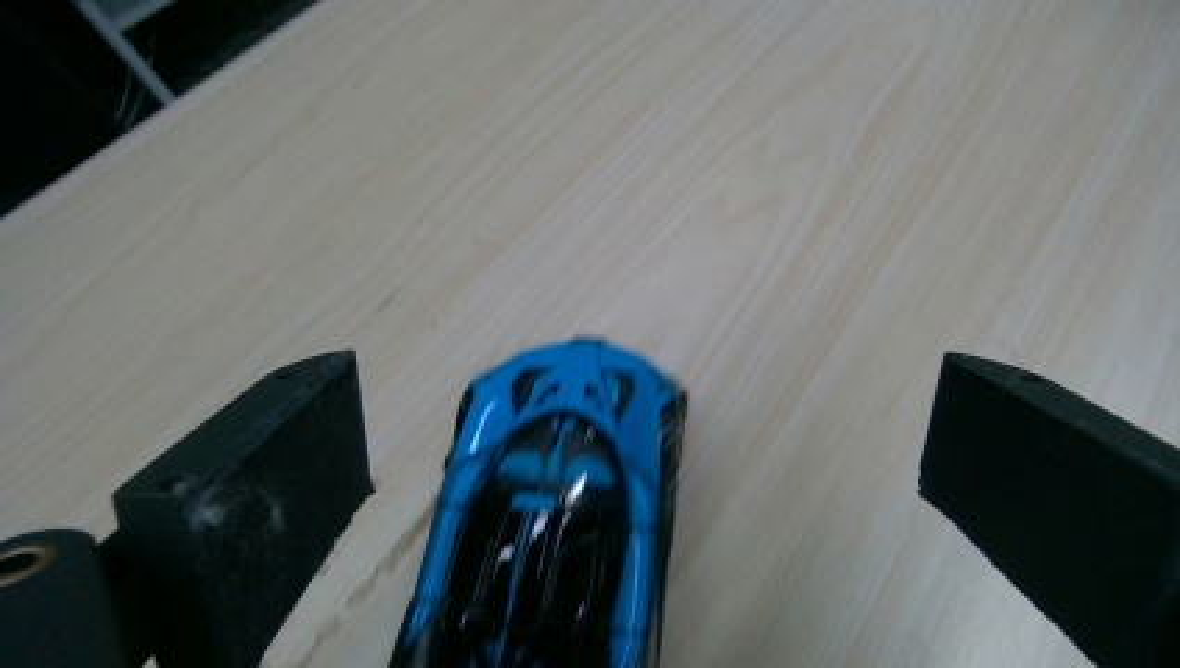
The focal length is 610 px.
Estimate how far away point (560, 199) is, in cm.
26.3
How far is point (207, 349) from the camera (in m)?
0.257
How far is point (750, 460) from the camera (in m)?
0.185
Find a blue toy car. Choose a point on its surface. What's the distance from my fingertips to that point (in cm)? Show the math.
Where the fingertips would meet: at (641, 374), depth: about 11.4 cm
Blue toy car: at (544, 577), depth: about 14.5 cm
Ahead = object depth - fingertip depth = 14.5 - 11.4 = 3.1 cm
Right of the fingertips: about -2.1 cm
Down from the fingertips: about 5.1 cm
Distance = sqrt(ahead^2 + right^2 + down^2) = sqrt(3.1^2 + (-2.1)^2 + 5.1^2) = 6.3 cm
